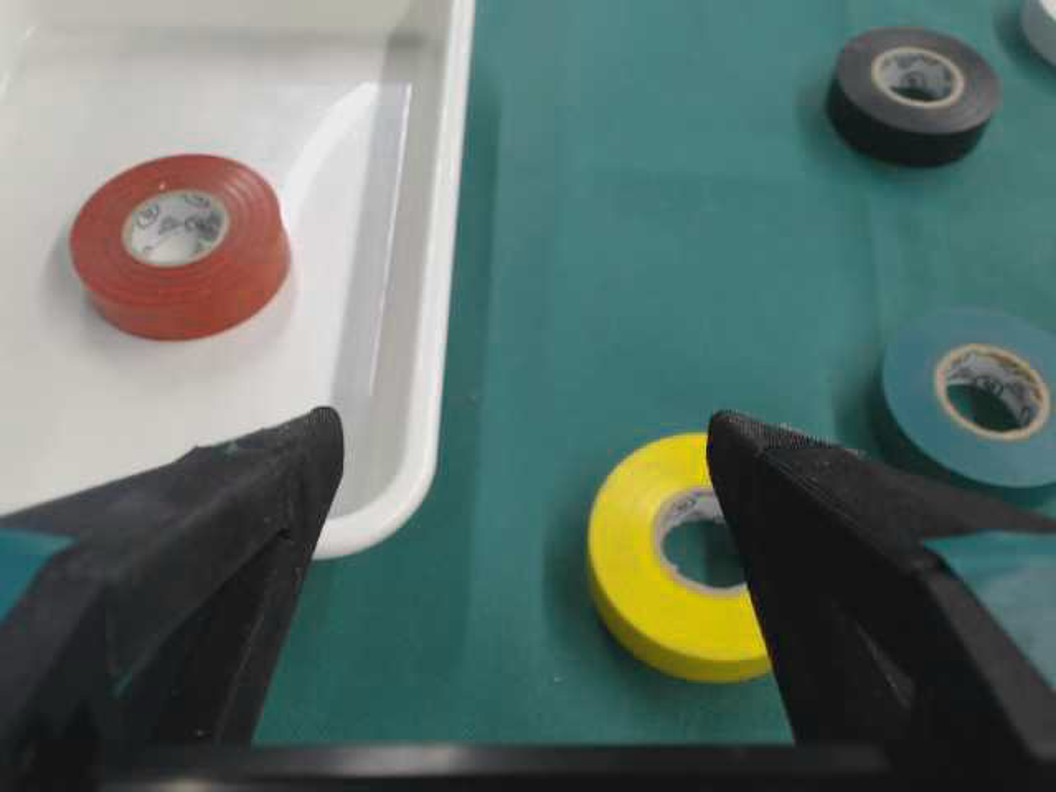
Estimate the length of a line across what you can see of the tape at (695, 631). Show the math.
True size ≈ 7.0 cm
Edges: (631, 455), (695, 680)
Size in the image = √((695 - 631)² + (680 - 455)²) = 234 px
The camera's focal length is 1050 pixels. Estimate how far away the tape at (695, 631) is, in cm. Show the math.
Depth = focal length · true size / size in the image = 1050 · 7.0 / 234 = 31.4 cm
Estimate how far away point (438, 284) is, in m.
0.336
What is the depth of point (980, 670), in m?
0.089
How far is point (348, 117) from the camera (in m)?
0.437
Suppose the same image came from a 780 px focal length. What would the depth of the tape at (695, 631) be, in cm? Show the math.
Depth = focal length · true size / size in the image = 780 · 7.0 / 234 = 23.3 cm
